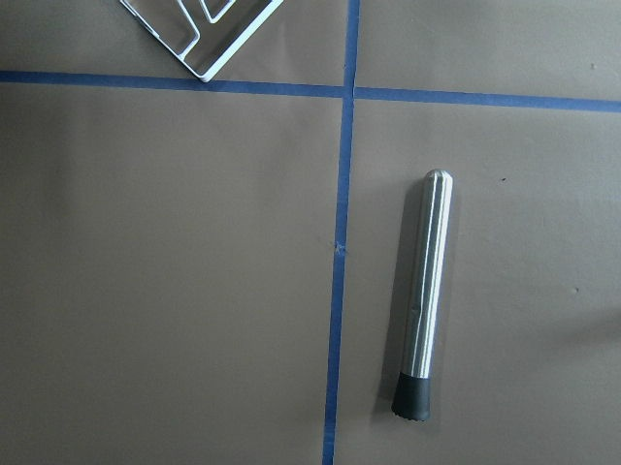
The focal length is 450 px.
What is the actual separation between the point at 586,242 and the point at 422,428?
0.214 metres

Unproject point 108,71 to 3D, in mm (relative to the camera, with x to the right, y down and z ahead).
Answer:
(-171, -138, 380)

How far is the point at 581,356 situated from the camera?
390 millimetres

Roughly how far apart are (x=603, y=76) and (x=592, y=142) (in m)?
0.057

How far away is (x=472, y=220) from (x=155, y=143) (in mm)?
277

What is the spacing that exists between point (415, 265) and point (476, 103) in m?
0.147

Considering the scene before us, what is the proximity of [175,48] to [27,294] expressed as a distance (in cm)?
24.6

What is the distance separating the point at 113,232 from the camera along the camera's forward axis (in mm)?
386

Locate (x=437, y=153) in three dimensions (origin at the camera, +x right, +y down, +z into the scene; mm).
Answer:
(107, -69, 383)

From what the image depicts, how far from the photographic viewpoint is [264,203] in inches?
15.18

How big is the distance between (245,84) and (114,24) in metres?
0.120

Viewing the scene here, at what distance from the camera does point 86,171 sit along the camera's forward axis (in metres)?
0.384

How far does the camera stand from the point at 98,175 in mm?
384

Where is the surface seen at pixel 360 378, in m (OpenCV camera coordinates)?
(0.043, 0.125, 0.392)

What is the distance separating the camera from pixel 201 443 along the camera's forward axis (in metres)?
0.394

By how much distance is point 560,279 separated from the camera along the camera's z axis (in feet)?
1.271

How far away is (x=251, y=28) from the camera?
375 millimetres

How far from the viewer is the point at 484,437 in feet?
1.294
